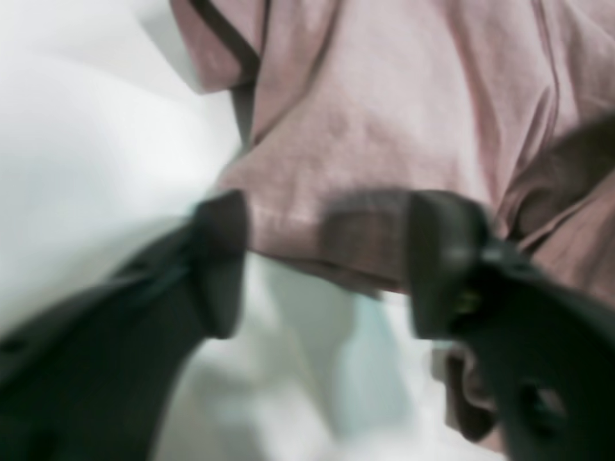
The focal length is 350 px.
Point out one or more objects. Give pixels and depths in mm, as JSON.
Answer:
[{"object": "t-shirt", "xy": [406, 115], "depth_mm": 111}]

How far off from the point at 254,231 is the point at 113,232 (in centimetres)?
4.7

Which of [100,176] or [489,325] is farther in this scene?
[100,176]

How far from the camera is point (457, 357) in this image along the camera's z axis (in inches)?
4.64

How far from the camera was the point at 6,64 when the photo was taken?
5.36 inches

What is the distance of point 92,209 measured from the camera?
0.124 meters

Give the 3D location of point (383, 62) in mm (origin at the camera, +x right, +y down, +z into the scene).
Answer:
(25, -54, 111)

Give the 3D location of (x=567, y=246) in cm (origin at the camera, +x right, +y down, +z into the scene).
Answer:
(9.9, 0.6, 12.3)

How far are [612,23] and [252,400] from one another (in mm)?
188

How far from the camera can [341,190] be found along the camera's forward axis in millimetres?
115

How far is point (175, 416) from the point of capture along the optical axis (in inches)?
4.10

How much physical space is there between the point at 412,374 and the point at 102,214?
4.70 inches

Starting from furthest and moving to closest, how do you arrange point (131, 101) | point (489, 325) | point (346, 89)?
point (131, 101), point (346, 89), point (489, 325)

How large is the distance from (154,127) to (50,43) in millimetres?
53

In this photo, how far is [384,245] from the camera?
0.386 ft

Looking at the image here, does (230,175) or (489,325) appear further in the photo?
(230,175)

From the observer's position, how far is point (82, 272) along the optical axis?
4.56 inches

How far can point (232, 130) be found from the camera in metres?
0.146
